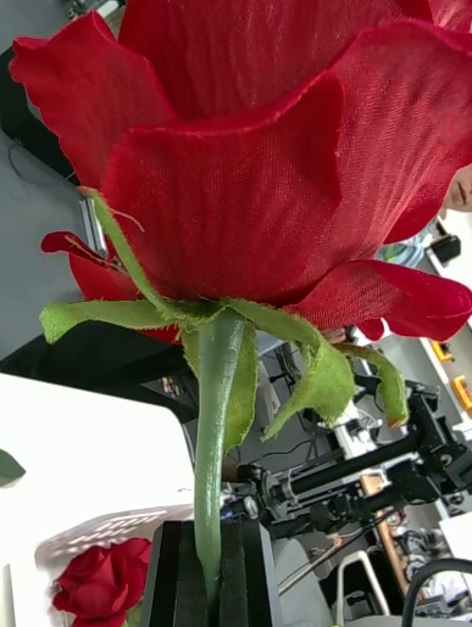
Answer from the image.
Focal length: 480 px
The red rose @ (103, 591) — depth?
(A) 507 millimetres
(B) 964 millimetres

A

Please tell me the depth of the spot at pixel (7, 263) as seen from the camera.
(A) 1888 millimetres
(B) 925 millimetres

A

How far is the red rose @ (103, 591) to the spot at pixel (272, 374)?
(A) 3685 millimetres
(B) 1973 millimetres

A

The spot at pixel (71, 430) is how far from the camera?
(A) 210 millimetres
(B) 376 millimetres
(C) 676 millimetres

C

Camera distance of the spot at pixel (272, 374)?
(A) 6663 millimetres
(B) 4157 millimetres

B

